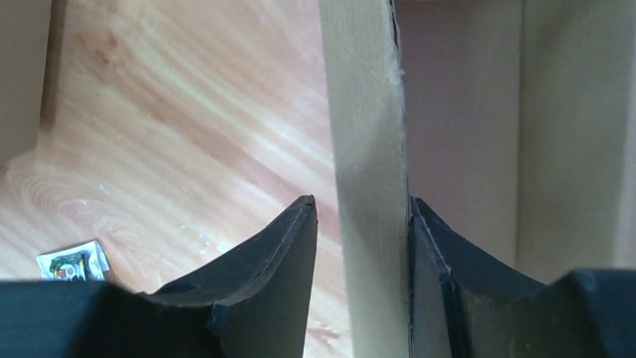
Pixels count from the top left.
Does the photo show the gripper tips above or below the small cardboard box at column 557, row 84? The gripper tips appear below the small cardboard box at column 557, row 84 in the photo.
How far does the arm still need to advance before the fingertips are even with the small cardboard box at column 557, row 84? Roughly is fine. Something like 6 centimeters.
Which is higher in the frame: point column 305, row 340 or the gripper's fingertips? The gripper's fingertips are higher in the frame.
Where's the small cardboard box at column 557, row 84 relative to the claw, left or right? My answer: right.
